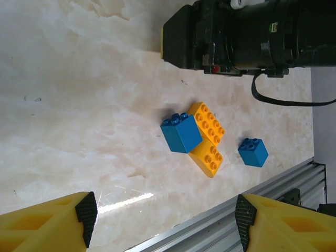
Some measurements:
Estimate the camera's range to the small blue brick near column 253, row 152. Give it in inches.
13.5 inches.

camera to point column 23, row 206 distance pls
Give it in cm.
Somewhere near 17.8 centimetres.

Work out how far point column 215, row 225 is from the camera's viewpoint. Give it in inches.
Its depth is about 13.0 inches.

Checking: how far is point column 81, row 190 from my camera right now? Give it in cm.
20.7 centimetres, roughly.

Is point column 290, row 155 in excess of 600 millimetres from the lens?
no

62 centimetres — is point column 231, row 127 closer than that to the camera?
yes

